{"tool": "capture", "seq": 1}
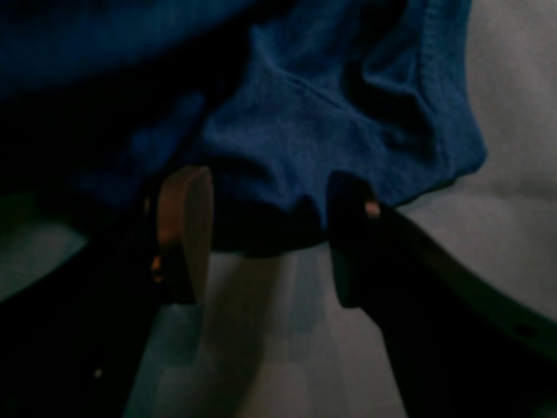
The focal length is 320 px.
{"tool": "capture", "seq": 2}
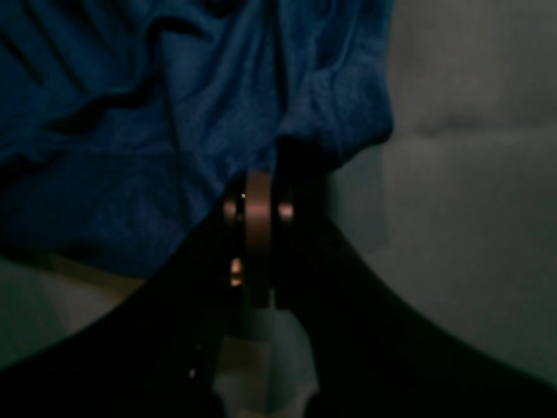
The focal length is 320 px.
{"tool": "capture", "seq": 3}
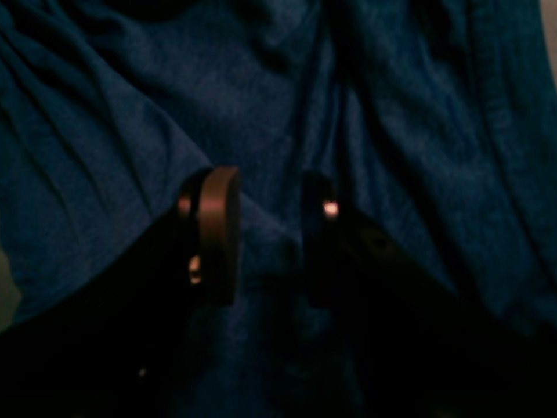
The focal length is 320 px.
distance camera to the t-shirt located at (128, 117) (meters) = 0.175
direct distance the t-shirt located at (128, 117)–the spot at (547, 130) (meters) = 0.192
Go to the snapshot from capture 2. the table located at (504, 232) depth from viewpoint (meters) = 0.134
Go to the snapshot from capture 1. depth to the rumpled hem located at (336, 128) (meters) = 0.125
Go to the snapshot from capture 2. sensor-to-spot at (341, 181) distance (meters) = 0.152
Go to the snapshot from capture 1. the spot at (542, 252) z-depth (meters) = 0.154
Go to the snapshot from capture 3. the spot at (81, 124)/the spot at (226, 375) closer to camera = spot at (226, 375)
